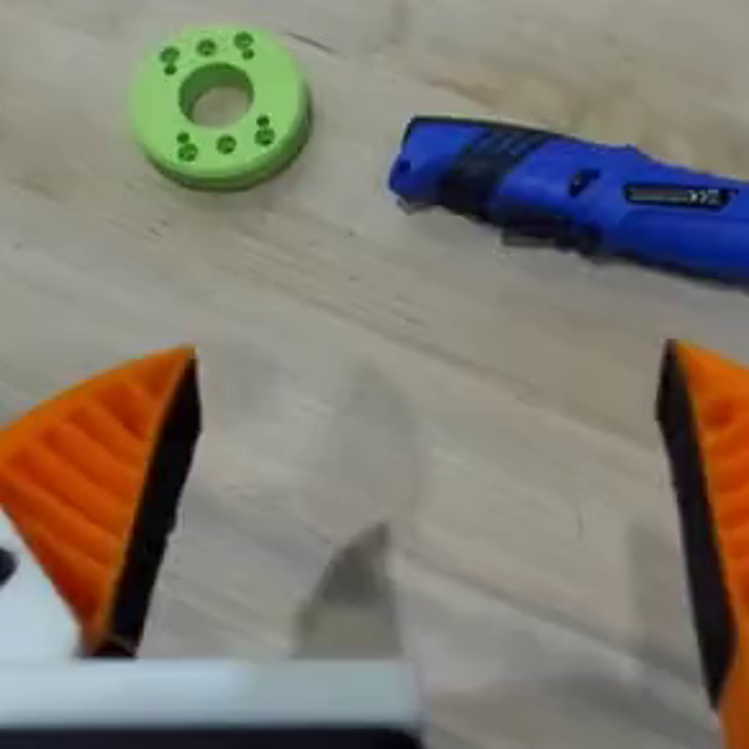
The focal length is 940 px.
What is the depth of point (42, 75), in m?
0.499
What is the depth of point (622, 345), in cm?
44.8
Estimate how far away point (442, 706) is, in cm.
39.7
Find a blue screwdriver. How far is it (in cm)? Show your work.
Location: (570, 191)
Edges: (624, 257), (645, 154)
Apparent size = sqrt((645 - 624)^2 + (257 - 154)^2) = 105 px
True size: about 4.9 cm
Distance from the camera = focal length * true size / apparent size = 940 * 4.9 / 105 = 43.9 cm
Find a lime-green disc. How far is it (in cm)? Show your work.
Location: (227, 157)
Edges: (132, 107), (309, 107)
Apparent size = 309 - 132 = 177 px
True size: about 8.8 cm
Distance from the camera = focal length * true size / apparent size = 940 * 8.8 / 177 = 46.7 cm
